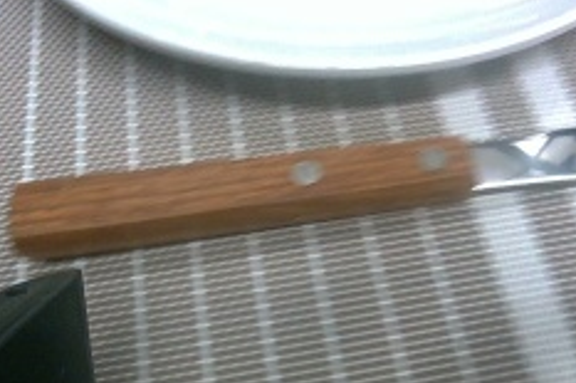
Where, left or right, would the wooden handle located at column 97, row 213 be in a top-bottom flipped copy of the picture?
left
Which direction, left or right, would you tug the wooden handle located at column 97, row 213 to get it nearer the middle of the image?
right
